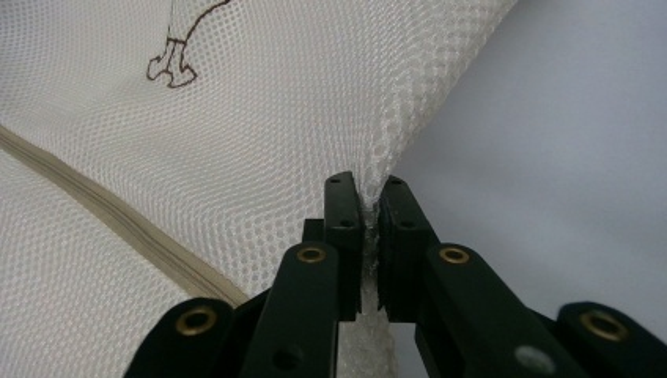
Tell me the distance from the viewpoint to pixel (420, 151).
0.159 m
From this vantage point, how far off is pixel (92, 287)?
0.163 m
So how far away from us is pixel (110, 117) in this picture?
0.209 m
